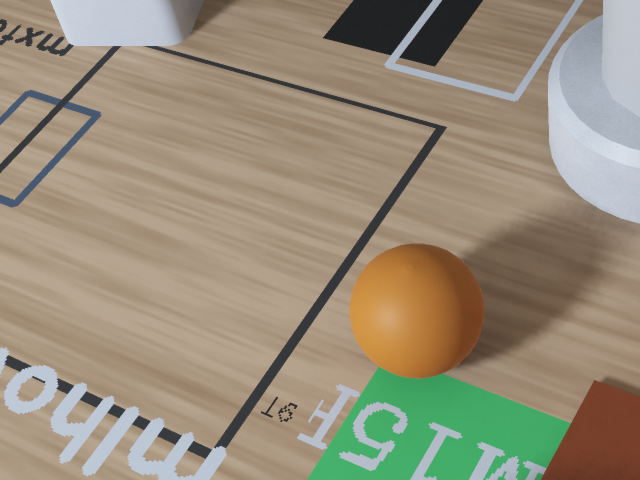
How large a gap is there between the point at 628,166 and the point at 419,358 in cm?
9.8

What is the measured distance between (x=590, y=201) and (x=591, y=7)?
0.114 m

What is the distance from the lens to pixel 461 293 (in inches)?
13.95

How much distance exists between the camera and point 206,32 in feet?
1.698

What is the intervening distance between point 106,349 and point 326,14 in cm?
18.8

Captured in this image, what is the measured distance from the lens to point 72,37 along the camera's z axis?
1.717ft

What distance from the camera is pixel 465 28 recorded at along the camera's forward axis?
49.0 centimetres

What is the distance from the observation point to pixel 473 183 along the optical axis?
1.416ft

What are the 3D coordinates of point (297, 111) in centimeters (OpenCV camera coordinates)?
(-0.9, -5.2, 47.3)

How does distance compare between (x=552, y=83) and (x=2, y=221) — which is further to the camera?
(x=2, y=221)

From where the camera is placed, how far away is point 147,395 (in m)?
0.393

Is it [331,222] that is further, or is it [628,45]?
[331,222]

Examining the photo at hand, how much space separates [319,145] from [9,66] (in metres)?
0.160

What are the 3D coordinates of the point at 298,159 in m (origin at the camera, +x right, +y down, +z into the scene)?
(-0.008, -0.031, 0.455)

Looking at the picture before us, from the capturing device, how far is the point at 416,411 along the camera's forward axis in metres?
0.371

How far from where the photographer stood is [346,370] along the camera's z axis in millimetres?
386

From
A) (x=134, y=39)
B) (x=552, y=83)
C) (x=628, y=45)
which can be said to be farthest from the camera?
(x=134, y=39)

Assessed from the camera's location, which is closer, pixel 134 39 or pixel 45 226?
pixel 45 226

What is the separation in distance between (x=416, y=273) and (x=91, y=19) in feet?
0.760

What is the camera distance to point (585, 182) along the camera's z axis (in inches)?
15.95

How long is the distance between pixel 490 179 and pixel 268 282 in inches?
3.58

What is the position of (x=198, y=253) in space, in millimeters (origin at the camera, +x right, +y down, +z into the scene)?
(-45, 5, 432)

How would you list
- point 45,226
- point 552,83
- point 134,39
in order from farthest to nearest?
point 134,39 > point 45,226 > point 552,83
